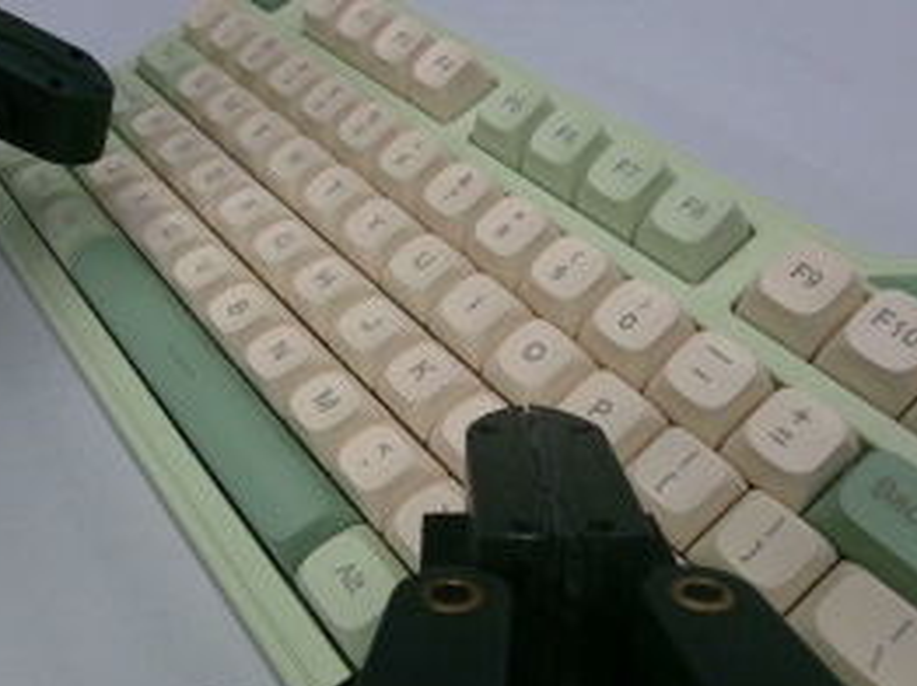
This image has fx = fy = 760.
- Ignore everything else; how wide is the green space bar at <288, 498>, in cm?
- 1.8 cm
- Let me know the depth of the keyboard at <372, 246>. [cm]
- 18.0 cm
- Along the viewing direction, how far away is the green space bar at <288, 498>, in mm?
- 150 mm
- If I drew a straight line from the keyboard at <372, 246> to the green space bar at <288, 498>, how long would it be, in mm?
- 65 mm
